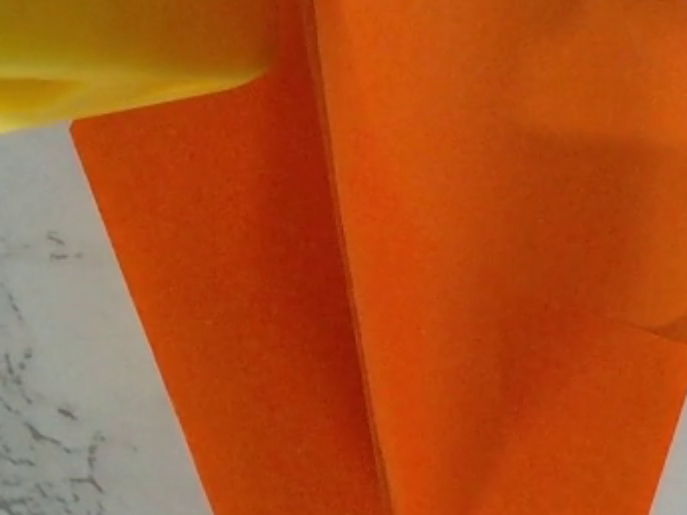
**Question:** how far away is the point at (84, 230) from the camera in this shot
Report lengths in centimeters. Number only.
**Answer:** 11.9

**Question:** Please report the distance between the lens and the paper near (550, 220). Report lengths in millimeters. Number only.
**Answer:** 112

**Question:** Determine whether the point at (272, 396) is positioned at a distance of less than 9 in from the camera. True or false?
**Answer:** true

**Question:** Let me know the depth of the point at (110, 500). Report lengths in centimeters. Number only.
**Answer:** 10.5

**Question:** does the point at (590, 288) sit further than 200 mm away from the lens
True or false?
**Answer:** false

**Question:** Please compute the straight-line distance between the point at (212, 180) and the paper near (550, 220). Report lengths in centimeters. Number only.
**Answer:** 4.9

